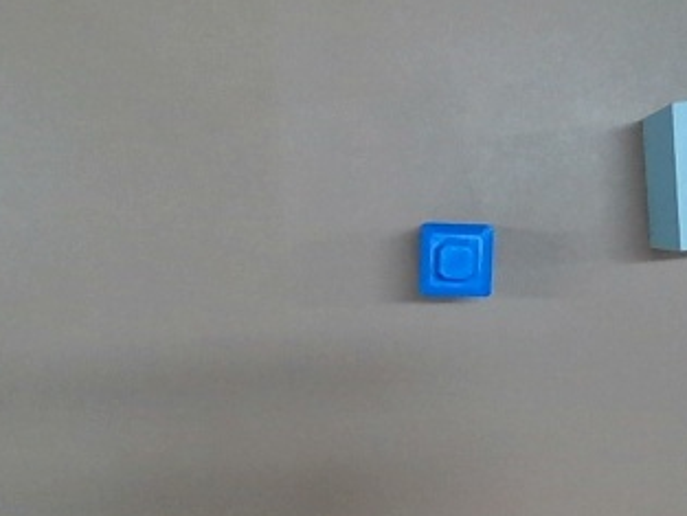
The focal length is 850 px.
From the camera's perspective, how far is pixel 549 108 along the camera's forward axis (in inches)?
23.43

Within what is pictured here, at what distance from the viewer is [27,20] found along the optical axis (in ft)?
2.083

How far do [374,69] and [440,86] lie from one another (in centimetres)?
4.7

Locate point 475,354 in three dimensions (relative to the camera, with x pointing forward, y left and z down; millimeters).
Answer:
(604, -96, 70)

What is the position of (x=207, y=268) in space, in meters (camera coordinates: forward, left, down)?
(0.625, 0.095, 0.009)

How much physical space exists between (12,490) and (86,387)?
9.9 centimetres

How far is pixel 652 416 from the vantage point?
58.9 centimetres

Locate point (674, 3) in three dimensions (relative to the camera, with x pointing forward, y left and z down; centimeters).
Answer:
(58.4, -22.9, -17.6)

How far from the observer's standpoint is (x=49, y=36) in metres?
0.633

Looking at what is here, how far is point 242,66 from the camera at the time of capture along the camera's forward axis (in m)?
0.619

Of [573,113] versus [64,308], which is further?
[64,308]

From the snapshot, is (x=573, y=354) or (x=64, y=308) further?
(x=64, y=308)

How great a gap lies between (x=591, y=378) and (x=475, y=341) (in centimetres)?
8.9

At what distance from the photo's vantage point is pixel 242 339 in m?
0.623

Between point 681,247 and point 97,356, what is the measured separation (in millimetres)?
414

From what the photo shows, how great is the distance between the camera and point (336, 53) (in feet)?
2.005

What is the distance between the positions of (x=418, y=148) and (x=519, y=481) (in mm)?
252

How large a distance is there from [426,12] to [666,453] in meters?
0.358

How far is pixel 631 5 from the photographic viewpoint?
0.588 metres

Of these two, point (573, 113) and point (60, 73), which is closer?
point (573, 113)

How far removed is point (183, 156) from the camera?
0.625 meters
